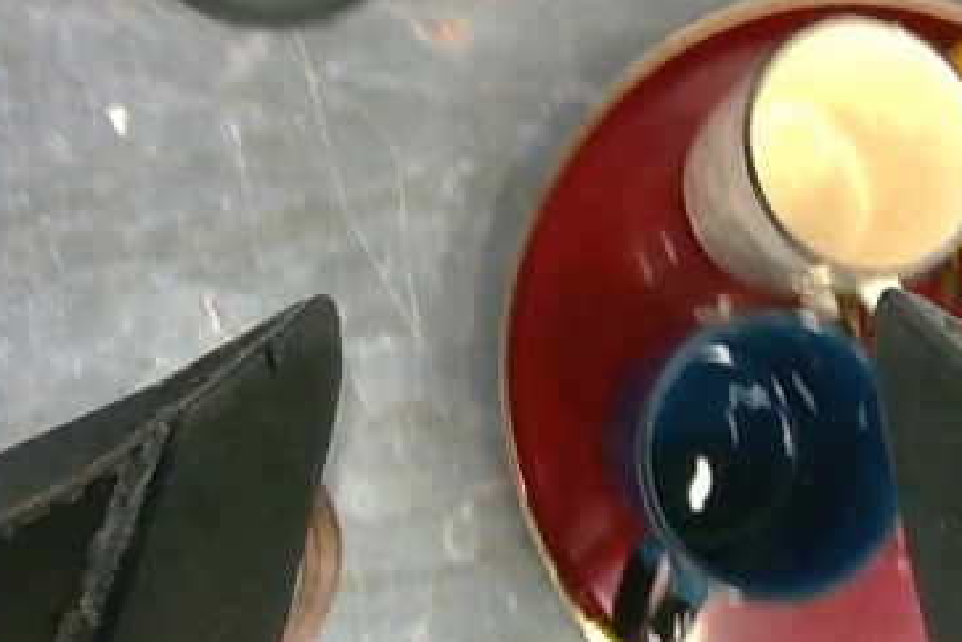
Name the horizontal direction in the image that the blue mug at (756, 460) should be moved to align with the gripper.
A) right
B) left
B)
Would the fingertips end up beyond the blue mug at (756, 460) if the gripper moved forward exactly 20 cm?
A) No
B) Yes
B)
